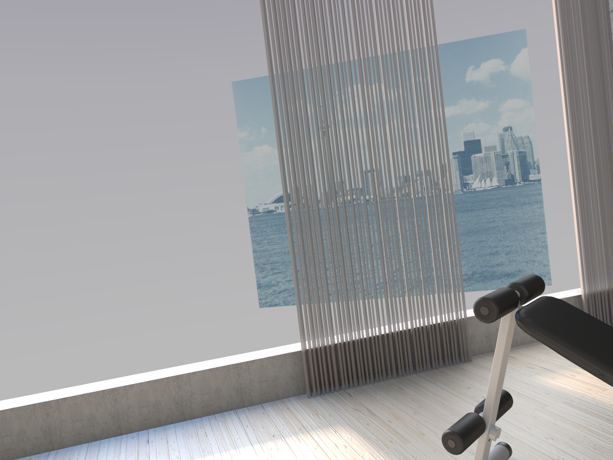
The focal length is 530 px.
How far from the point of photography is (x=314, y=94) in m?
3.09

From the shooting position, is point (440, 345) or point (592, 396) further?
point (440, 345)

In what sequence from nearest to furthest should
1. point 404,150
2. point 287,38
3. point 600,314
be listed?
point 287,38
point 404,150
point 600,314

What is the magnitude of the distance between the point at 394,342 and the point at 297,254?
838 mm

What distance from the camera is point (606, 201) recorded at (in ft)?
12.1

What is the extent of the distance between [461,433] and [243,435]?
4.19 feet

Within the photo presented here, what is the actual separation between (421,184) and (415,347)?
3.29 ft

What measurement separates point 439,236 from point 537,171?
98.3 ft

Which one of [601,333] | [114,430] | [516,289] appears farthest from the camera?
[114,430]

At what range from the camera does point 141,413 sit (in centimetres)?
286

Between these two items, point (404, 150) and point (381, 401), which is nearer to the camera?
point (381, 401)

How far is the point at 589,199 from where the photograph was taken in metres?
3.65

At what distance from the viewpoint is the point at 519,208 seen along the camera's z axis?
30741 mm

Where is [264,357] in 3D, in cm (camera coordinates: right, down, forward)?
(-24, 74, 307)

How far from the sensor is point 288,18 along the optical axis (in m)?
3.02

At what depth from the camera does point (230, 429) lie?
2.75m

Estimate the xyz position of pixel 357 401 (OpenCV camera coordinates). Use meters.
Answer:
(0.28, 0.94, 2.92)

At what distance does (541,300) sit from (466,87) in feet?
104

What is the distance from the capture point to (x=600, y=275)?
3.68 metres

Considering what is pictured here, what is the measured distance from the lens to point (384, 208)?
320cm

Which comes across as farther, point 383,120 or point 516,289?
point 383,120

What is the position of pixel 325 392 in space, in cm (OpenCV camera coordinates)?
(11, 95, 311)

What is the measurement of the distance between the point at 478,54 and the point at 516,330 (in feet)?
99.8
